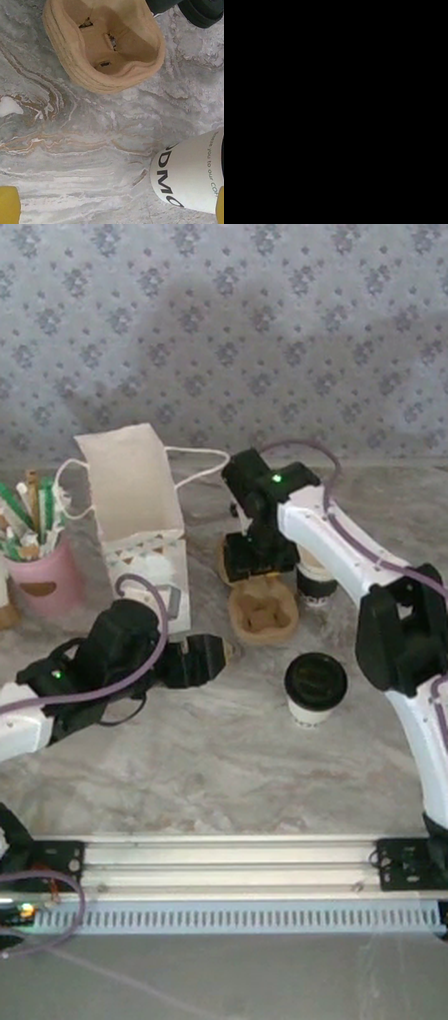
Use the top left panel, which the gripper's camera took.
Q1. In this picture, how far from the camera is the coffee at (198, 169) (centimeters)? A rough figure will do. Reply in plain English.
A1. The depth of the coffee at (198, 169) is 22 cm.

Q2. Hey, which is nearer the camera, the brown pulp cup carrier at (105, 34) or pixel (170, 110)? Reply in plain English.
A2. Comparing the brown pulp cup carrier at (105, 34) and pixel (170, 110), the smaller distance from the camera belongs to the brown pulp cup carrier at (105, 34).

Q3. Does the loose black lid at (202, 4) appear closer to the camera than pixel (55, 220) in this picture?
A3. no

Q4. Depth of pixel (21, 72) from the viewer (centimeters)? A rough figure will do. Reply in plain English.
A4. Pixel (21, 72) appears at a camera distance of 24 cm.

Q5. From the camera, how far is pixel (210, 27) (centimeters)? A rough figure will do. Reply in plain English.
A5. From the viewpoint of this photo, pixel (210, 27) is 42 cm away.

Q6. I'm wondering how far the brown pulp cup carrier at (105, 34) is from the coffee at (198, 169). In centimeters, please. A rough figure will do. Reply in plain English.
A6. Measured point to point, the coffee at (198, 169) and the brown pulp cup carrier at (105, 34) are 16 cm apart.

